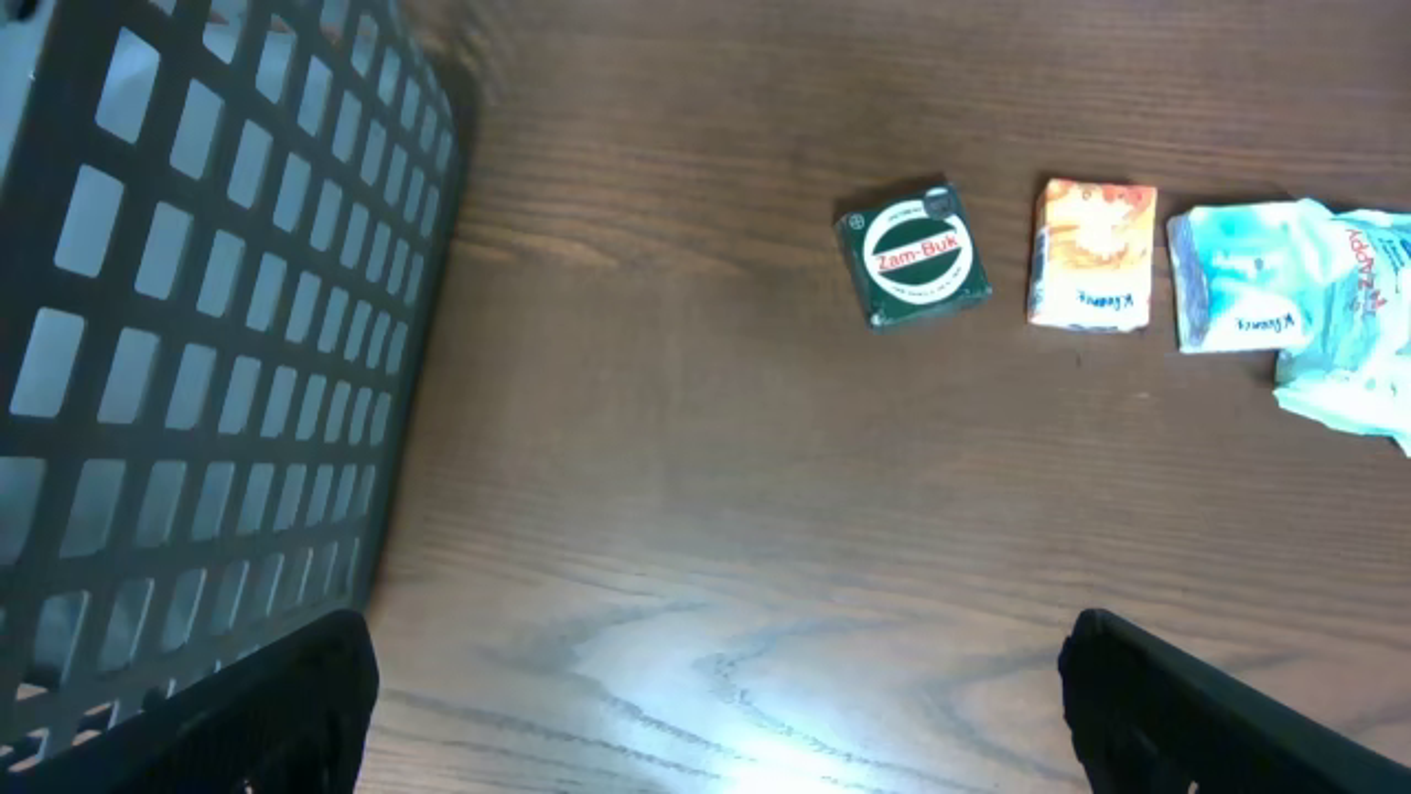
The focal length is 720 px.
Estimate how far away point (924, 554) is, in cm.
37.8
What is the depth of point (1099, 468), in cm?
37.7
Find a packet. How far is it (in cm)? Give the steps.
Location: (1090, 279)
Endpoints: (1087, 330), (1100, 183)
Size in pixels = √((1100 - 1087)² + (330 - 183)²) = 148 px
Actual size ≈ 7.8 cm
Distance from the camera = focal length × actual size / size in pixels = 720 × 7.8 / 148 = 37.9 cm
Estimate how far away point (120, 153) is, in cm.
17.2
